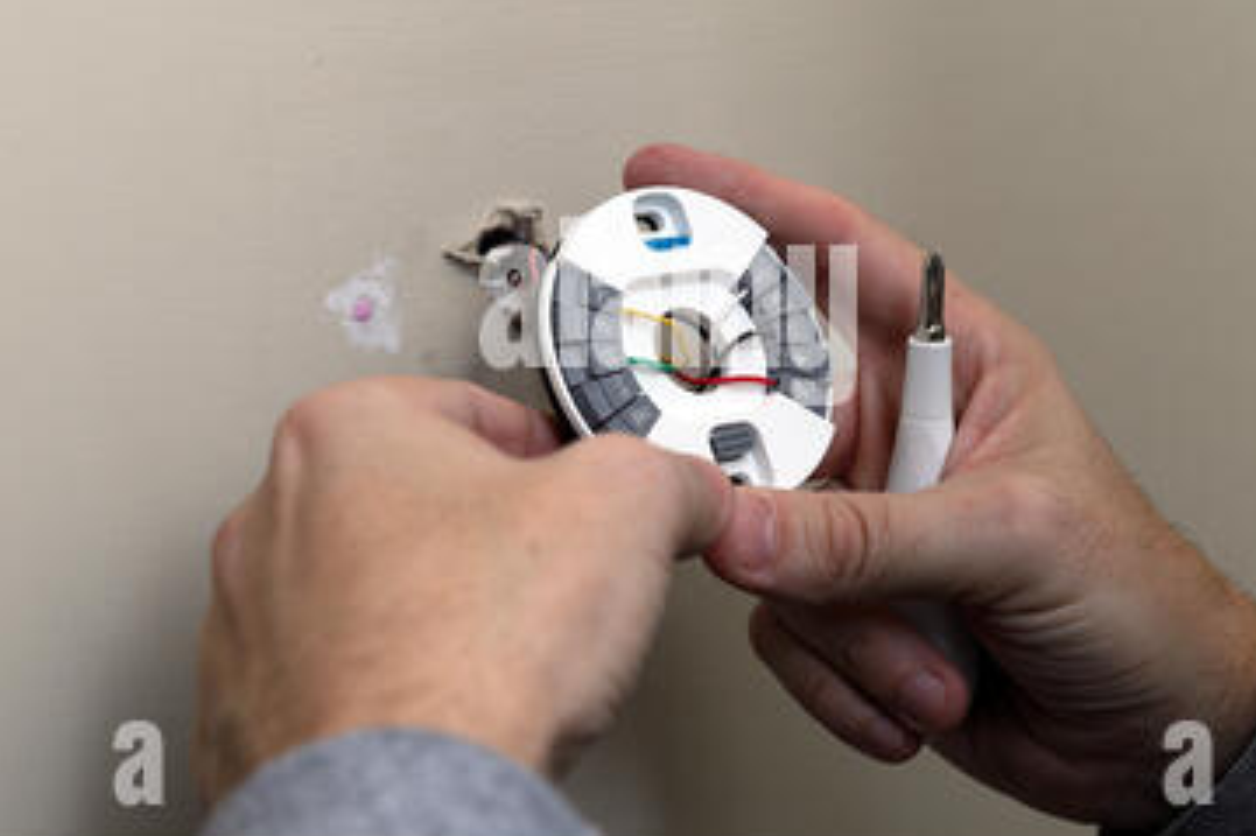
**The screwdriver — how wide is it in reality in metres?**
0.017 m

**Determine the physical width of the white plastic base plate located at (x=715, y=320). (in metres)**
0.098 m

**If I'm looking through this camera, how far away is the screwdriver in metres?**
0.657 m

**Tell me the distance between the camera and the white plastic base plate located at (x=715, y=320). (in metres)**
0.649 m

